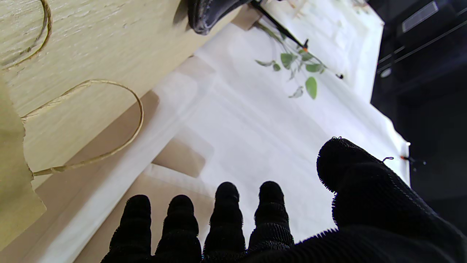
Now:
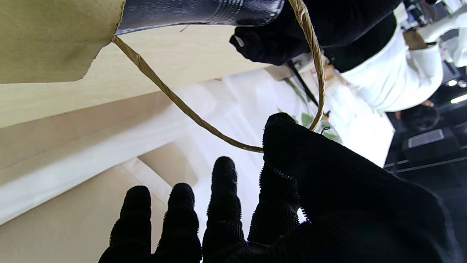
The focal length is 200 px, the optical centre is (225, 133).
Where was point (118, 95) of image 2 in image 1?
[112, 118]
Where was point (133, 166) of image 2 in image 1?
[151, 171]
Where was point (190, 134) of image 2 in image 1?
[185, 124]
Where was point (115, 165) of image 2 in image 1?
[137, 177]
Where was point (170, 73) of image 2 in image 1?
[145, 80]
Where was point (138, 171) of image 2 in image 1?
[157, 173]
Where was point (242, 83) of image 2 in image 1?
[213, 50]
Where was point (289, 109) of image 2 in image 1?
[267, 55]
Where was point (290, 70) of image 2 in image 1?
[257, 11]
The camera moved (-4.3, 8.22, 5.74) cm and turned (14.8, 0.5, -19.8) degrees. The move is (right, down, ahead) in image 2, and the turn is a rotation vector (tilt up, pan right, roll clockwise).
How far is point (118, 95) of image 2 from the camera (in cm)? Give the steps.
In image 1: (112, 118)
Lens distortion: small
Without the rotation = (112, 118) rotated by (-14.8, -0.5, 19.8) degrees = (114, 131)
Disparity in y = 131 - 95 = 36 px
Pixels from centre = 131 - 133 = -2 px
Depth = (focal length × move down - pixels from centre × move ahead) / disparity = (200 × 8.22 - (-2) × 5.74) / 36 = (1644 - (-11.48)) / 36 = 1655.48 / 36 = 46.0 cm
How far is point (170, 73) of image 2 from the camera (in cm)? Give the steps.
In image 1: (145, 80)
Lens distortion: small
Without the rotation = (145, 80) rotated by (-14.8, -0.5, 19.8) degrees = (160, 109)
Disparity in y = 109 - 73 = 36 px
Pixels from centre = 109 - 133 = -24 px
Depth = (focal length × move down - pixels from centre × move ahead) / disparity = (200 × 8.22 - (-24) × 5.74) / 36 = (1644 - (-137.76)) / 36 = 1781.76 / 36 = 49.5 cm
